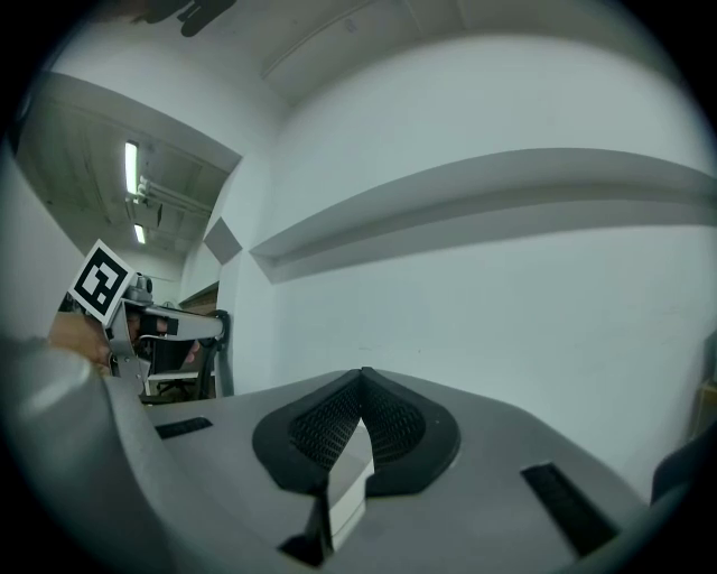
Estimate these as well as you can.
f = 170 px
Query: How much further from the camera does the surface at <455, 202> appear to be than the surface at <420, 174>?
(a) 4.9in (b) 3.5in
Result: b
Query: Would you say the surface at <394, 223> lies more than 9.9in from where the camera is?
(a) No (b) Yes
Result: b
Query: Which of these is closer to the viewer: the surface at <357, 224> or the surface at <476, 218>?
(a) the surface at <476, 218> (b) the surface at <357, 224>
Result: a
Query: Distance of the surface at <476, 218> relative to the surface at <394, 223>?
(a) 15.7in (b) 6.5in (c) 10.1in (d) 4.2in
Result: c
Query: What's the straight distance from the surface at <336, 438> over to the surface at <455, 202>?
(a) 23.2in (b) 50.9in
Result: a
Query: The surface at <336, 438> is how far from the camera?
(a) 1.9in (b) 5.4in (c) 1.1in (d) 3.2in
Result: d
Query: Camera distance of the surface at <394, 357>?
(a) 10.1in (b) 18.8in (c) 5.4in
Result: b
